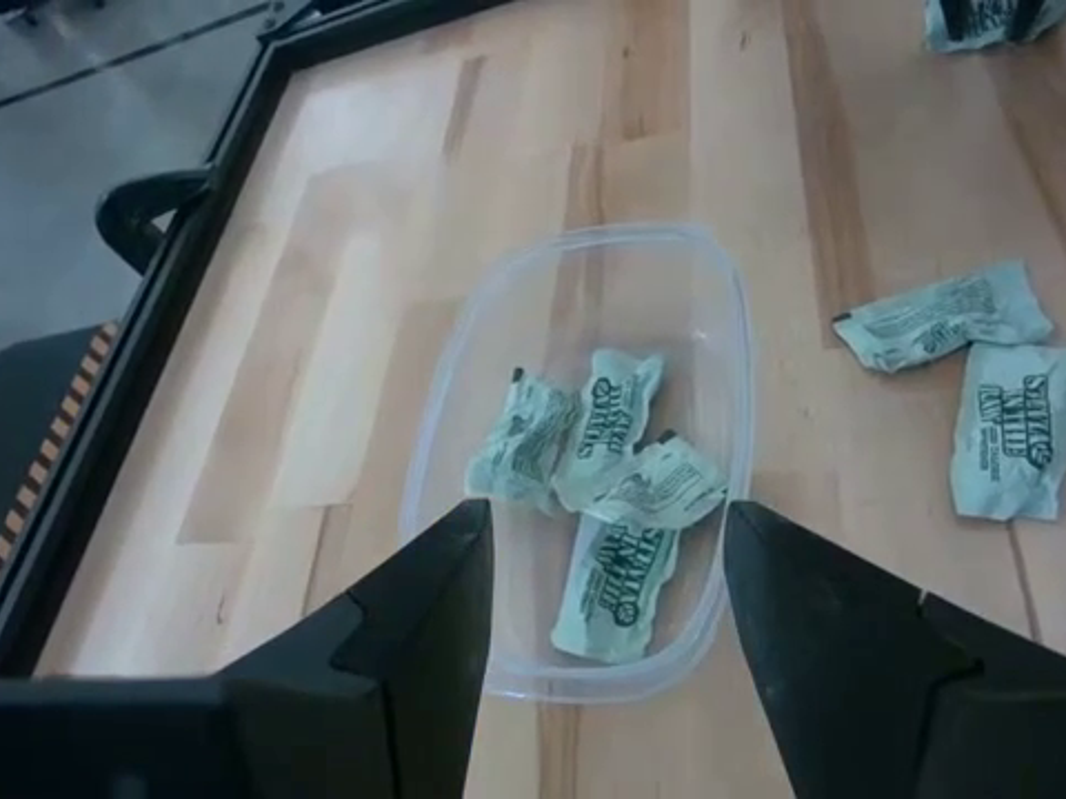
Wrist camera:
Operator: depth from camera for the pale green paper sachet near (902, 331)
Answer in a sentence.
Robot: Seen from the camera, the pale green paper sachet near (902, 331) lies at a depth of 23.1cm.
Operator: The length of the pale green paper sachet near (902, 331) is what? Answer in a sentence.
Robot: The estimated length of the pale green paper sachet near (902, 331) is 5.7cm.
